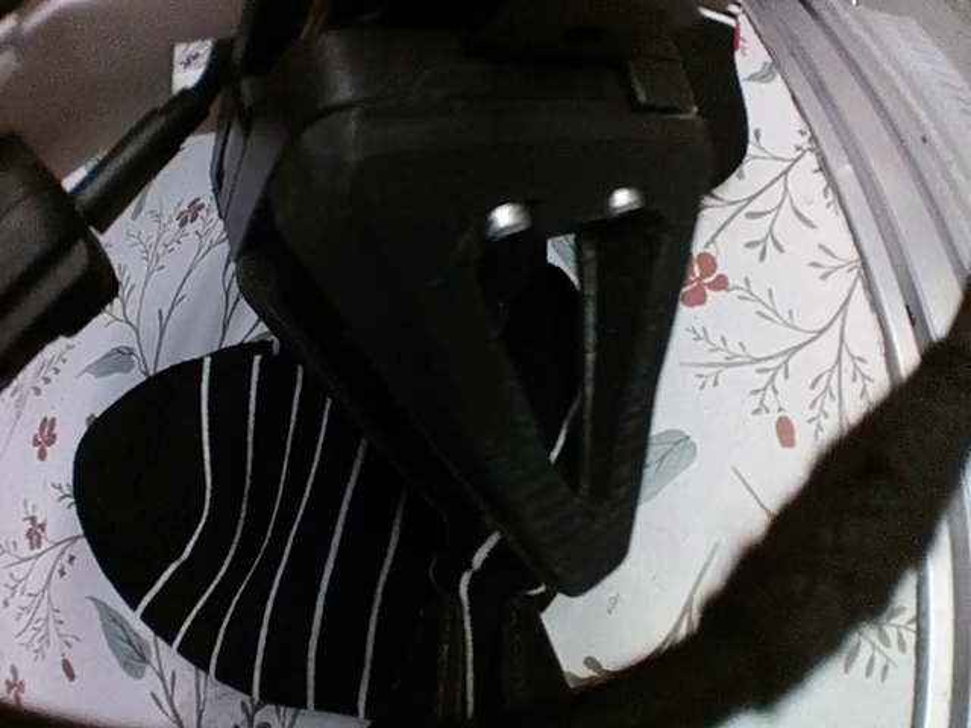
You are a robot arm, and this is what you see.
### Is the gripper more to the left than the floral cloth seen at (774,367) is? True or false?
true

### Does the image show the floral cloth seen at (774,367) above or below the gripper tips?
above

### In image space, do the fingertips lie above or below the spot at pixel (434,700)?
above

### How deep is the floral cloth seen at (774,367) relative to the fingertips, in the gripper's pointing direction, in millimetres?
45 mm

